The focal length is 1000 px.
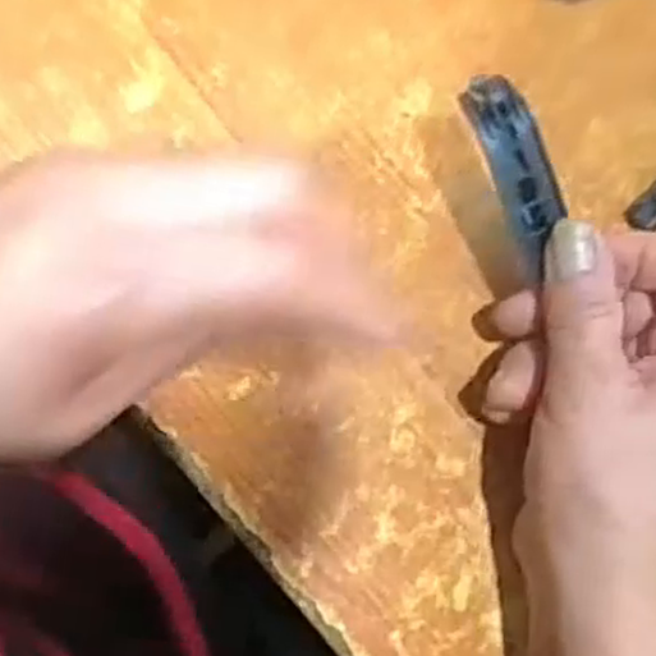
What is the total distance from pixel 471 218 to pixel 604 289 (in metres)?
0.064

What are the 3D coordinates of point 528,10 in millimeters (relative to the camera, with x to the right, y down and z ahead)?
(73, -115, 393)

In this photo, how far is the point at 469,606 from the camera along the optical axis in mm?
361

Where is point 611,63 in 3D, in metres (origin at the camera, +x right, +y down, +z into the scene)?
(0.105, -0.098, 0.400)

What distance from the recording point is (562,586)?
31.4 centimetres

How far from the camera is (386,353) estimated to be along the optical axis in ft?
1.191

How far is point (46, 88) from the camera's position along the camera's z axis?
345 mm

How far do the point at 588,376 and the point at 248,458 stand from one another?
115mm

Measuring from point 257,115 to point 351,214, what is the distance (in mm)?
48

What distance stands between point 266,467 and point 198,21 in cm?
15.7

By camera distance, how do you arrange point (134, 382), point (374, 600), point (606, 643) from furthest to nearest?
1. point (374, 600)
2. point (606, 643)
3. point (134, 382)

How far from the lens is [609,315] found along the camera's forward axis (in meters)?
0.326

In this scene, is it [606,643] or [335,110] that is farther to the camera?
[335,110]

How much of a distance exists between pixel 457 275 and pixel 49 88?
0.158m

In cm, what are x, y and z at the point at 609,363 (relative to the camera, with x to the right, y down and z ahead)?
(8.6, 1.2, 31.7)

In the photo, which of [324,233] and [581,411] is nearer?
[581,411]

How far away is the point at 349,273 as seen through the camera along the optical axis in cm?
36.2

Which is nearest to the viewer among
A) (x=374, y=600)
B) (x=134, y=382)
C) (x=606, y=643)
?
(x=134, y=382)

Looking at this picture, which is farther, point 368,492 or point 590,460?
point 368,492

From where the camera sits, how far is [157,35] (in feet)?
1.167

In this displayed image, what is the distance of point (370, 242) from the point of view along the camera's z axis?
366mm

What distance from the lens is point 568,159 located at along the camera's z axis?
0.394 metres

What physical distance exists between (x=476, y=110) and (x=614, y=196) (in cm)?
8.8
